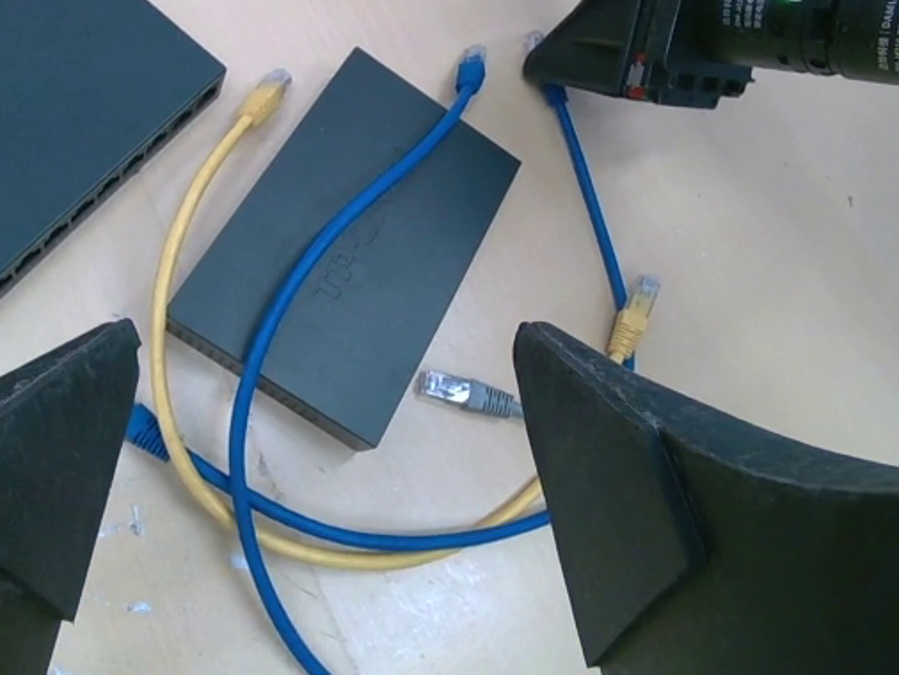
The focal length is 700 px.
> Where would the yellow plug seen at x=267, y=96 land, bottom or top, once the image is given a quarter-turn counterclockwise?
Bottom
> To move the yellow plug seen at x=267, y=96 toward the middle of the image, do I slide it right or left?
Right
